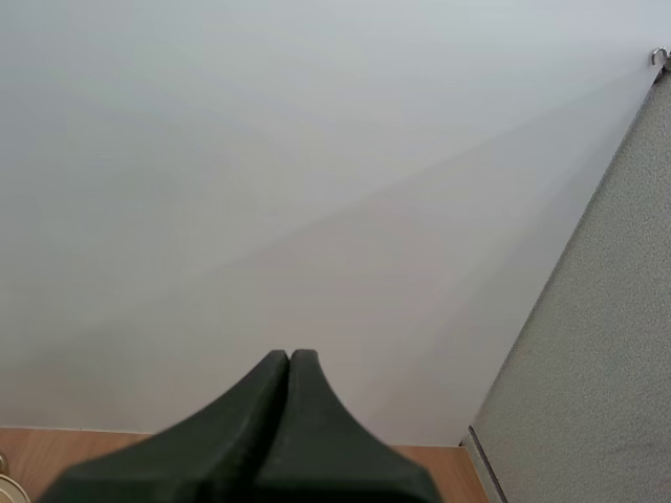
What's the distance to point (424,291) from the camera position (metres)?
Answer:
0.530 metres.
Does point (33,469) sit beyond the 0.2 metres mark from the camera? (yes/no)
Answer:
Yes.
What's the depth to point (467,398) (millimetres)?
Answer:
654 millimetres.
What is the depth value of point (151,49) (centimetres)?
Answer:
35.4 centimetres.
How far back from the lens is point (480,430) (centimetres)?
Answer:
67.1 centimetres.
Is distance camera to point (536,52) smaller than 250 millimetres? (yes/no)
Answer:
No.
